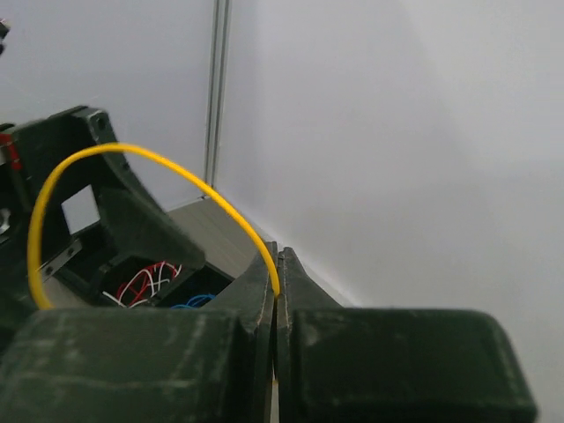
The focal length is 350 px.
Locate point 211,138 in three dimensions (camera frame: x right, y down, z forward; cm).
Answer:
(-19.7, -20.0, 95.2)

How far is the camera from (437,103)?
0.53 metres

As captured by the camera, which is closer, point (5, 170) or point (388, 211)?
point (5, 170)

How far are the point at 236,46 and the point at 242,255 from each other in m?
0.49

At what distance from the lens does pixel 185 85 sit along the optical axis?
0.82 meters

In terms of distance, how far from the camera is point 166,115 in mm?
831

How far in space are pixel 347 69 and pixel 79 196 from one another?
0.65 metres

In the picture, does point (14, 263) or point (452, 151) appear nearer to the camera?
point (14, 263)

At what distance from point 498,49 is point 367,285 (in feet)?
1.59

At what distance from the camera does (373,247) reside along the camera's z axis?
70.3cm

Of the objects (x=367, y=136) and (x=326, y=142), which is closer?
(x=367, y=136)

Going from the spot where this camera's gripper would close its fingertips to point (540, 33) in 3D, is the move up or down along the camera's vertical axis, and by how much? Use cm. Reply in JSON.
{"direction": "up", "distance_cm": 23.7}

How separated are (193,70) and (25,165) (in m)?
0.71

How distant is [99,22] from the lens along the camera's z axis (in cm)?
63.2

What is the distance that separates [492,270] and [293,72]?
0.52m

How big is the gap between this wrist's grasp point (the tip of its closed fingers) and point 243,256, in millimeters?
699

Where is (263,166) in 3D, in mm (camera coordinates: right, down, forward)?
(-51, -113, 866)

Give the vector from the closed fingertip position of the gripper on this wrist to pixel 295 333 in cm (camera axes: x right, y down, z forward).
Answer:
(0.4, -0.4, -11.1)

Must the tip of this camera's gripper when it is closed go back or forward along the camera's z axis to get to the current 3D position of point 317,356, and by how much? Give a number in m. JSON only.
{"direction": "back", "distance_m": 0.117}

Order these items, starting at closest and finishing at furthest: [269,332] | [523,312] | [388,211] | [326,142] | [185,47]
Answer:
1. [269,332]
2. [523,312]
3. [388,211]
4. [326,142]
5. [185,47]

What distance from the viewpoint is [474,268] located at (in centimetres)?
56.7

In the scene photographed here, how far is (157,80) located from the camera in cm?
76.9

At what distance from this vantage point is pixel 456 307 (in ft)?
2.00

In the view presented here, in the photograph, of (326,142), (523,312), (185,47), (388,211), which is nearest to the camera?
(523,312)

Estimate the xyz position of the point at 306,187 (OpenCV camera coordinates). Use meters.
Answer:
(0.052, -0.054, 0.784)

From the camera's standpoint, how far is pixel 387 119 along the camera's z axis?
597 millimetres

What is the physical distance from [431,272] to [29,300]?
0.60m
